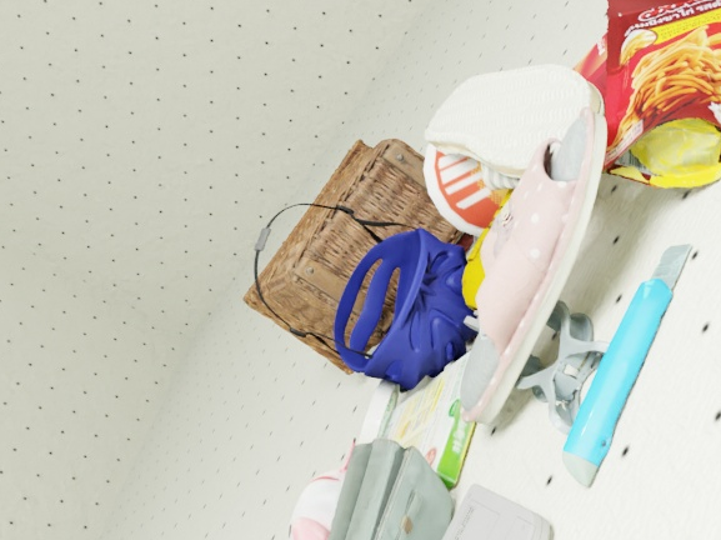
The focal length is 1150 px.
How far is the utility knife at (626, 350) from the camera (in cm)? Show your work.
Edge pixels: (669, 248), (573, 478)
Physical span across the view ≈ 16.8 cm
Apparent span = sqrt((669 - 573)^2 + (478 - 248)^2) = 249 px
Depth = focal length * physical span / apparent span = 1150 * 16.8 / 249 = 77.6 cm
